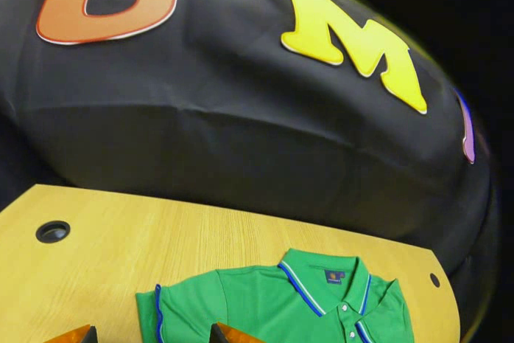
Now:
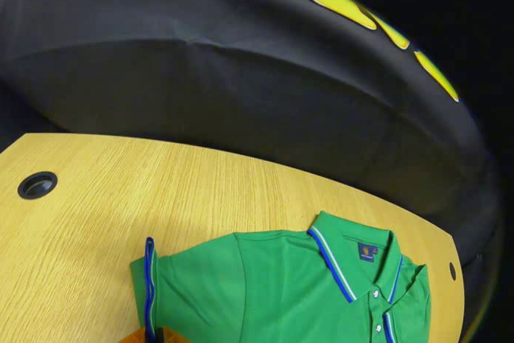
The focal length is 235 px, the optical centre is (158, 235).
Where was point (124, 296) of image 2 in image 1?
[131, 318]
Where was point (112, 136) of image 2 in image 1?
[113, 192]
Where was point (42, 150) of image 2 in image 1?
[54, 202]
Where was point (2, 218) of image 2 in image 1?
[21, 258]
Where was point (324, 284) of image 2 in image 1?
[294, 303]
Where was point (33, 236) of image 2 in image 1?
[52, 272]
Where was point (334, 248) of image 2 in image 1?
[302, 276]
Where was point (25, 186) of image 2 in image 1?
[41, 232]
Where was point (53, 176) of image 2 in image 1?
[66, 225]
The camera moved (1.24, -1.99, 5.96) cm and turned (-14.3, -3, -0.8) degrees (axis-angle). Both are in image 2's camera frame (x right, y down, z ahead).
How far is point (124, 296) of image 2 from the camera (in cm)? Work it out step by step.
Match in image 1: (131, 318)
Lens distortion: too large to triangulate
Depth by eye ~ 18.5 cm
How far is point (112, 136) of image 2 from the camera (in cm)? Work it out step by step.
Match in image 1: (113, 192)
Lens distortion: too large to triangulate
Depth by eye ~ 32.8 cm
